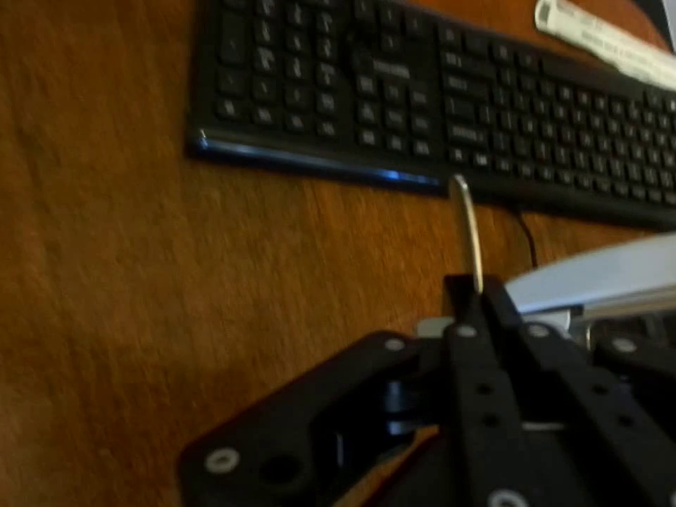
1. distance camera pixel (622,351)
Answer in millimetres. Format: JSON
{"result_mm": 113}
2. Does pixel (529,301) or pixel (478,406) sit farther from the camera? Format: JSON
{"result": "pixel (529,301)"}
3. Depth reading at pixel (456,350)? Answer in millimetres. Format: JSON
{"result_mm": 117}
4. Find the distance between pixel (529,61) and the camera. Answer in millimetres. Format: JSON
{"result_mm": 397}
5. How far does the camera sit from pixel (617,22)? Answer in millimetres. Format: JSON
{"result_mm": 468}
6. Could you estimate how far pixel (463,62) is from the camera? Answer in millimetres. Format: JSON
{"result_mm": 370}
